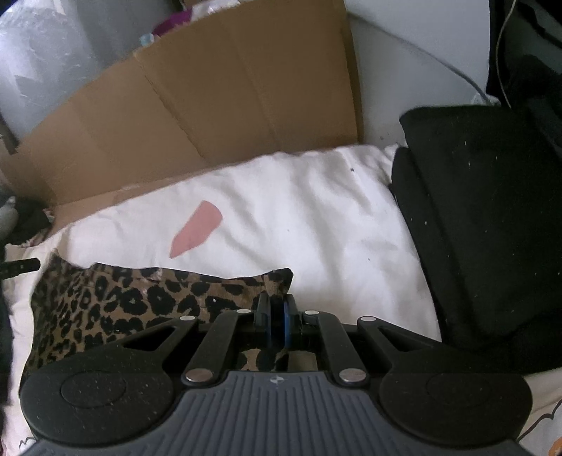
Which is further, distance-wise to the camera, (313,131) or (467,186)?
(313,131)

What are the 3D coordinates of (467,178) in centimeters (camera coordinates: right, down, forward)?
(16.0, -4.4, 16.9)

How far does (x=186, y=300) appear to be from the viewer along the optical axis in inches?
6.79

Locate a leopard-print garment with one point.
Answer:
(123, 298)

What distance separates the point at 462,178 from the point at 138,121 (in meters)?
0.41

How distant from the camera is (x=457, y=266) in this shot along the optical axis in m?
0.15

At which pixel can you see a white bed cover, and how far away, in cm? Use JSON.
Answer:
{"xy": [316, 218], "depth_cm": 24.6}

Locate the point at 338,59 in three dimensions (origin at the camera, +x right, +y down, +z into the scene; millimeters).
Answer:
(67, -185, 227)

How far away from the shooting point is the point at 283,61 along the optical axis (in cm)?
24.1

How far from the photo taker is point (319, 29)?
8.02 inches

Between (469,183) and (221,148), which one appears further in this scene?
(221,148)

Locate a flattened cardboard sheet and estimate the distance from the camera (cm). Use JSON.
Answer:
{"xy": [210, 105], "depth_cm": 29.7}

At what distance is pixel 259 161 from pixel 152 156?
19.7 centimetres

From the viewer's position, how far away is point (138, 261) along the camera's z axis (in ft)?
0.91

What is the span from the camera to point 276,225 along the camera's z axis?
255mm

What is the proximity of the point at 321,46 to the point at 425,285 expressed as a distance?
25.1 cm

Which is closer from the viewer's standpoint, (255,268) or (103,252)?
(255,268)

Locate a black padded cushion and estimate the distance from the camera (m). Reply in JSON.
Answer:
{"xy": [484, 218], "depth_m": 0.147}

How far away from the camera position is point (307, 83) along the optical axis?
259 mm

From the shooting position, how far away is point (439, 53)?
0.645 feet

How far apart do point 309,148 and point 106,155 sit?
363 millimetres
